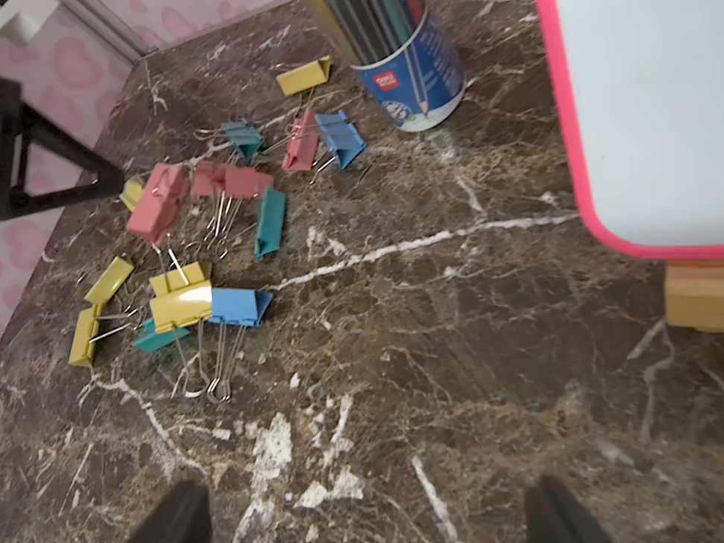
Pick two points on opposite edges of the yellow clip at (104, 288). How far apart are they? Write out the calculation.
Actual size ≈ 5.3 cm
Opposite edges: (92, 304), (126, 260)
Size in the image = sqrt((126 - 92)^2 + (304 - 260)^2) = 56 px
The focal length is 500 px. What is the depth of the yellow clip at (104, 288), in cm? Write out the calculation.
Depth = focal length * actual size / size in the image = 500 * 5.3 / 56 = 47.3 cm
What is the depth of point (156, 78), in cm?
69.5
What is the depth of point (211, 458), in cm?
35.1
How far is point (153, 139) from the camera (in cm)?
61.5
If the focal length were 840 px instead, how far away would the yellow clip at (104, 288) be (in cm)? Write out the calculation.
Depth = focal length * actual size / size in the image = 840 * 5.3 / 56 = 79.5 cm
